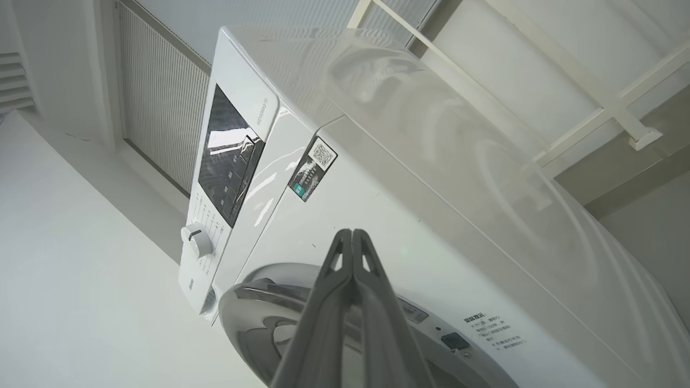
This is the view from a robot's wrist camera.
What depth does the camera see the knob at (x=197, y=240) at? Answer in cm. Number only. 37.7
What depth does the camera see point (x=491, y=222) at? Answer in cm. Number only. 27.3
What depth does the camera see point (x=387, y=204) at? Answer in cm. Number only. 21.6
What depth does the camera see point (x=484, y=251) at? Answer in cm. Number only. 23.3
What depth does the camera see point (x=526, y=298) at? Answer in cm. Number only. 22.1
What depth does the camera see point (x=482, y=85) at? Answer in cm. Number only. 85.6
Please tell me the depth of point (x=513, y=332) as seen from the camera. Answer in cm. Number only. 21.7
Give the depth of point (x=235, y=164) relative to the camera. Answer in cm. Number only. 28.8
